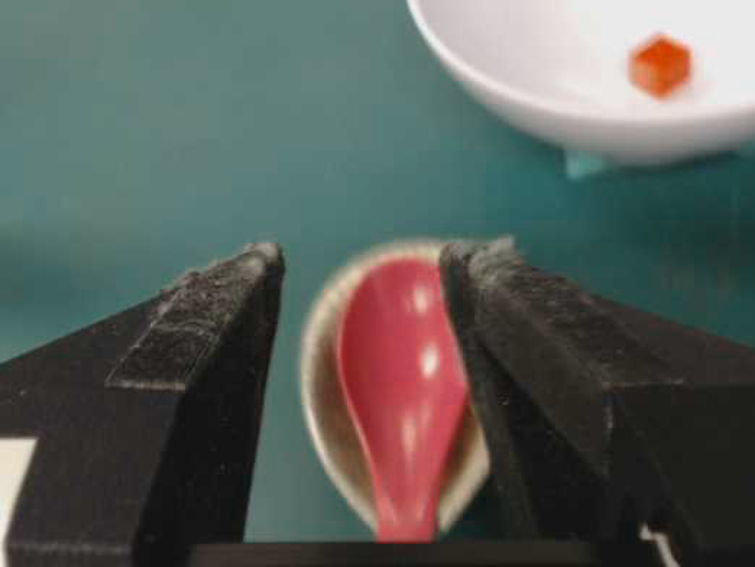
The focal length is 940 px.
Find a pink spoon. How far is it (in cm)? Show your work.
Location: (402, 379)
Opposite edges: (376, 267), (436, 523)
Span in pixels = sqrt((436 - 376)^2 + (523 - 267)^2) = 263 px
Actual span ≈ 7.4 cm
Distance from the camera = focal length * actual span / span in pixels = 940 * 7.4 / 263 = 26.4 cm
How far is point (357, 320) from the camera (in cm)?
26.8
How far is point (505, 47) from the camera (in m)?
0.326
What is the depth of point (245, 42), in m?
0.411
